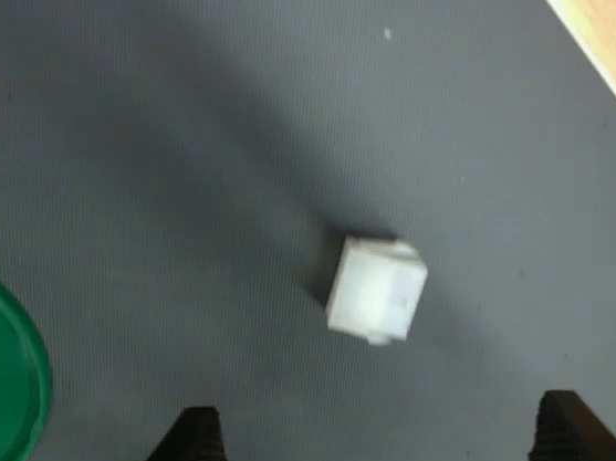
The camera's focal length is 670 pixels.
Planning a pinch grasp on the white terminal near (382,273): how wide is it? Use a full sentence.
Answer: The width of the white terminal near (382,273) is 24 millimeters.
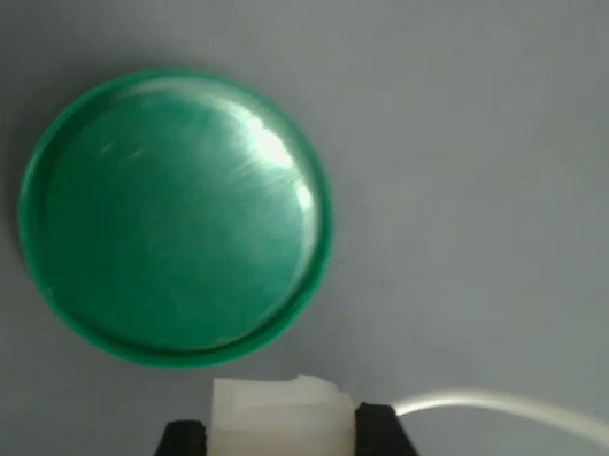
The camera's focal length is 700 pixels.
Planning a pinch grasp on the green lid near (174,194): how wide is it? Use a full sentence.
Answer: The width of the green lid near (174,194) is 83 millimeters.
